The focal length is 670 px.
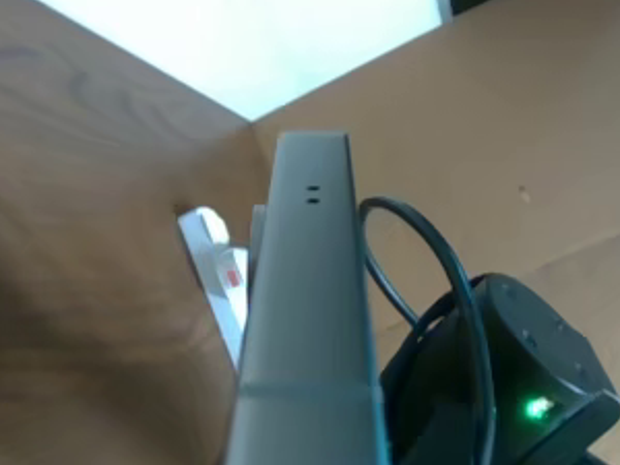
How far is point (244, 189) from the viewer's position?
0.983m

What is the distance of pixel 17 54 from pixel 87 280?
197 millimetres

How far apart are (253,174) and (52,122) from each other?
0.505 m

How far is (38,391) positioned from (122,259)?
0.180 m

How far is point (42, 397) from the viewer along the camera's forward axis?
41.3 centimetres

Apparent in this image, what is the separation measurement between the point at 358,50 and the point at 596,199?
1.349ft

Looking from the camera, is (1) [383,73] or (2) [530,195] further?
(1) [383,73]

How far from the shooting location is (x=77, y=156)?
1.890ft

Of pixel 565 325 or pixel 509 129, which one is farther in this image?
pixel 509 129

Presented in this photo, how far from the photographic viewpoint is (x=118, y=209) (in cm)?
60.2

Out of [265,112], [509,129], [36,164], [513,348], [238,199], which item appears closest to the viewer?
[513,348]

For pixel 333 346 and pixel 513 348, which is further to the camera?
pixel 513 348

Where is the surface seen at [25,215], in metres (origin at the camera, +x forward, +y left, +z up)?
(0.474, 0.199, 0.011)

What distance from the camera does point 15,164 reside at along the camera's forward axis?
1.603 ft

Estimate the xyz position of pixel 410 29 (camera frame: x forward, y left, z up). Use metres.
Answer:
(1.017, -0.152, 0.305)

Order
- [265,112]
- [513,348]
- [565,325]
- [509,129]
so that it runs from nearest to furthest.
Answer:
[513,348] → [565,325] → [509,129] → [265,112]

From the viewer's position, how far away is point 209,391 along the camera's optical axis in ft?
2.023

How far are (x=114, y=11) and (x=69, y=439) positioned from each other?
454 millimetres

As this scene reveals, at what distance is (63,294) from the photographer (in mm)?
476

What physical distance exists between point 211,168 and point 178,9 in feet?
0.706

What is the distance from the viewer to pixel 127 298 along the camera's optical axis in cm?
55.4

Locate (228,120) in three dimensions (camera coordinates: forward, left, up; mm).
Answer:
(1043, 125, 171)

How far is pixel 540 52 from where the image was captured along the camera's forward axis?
3.238 feet
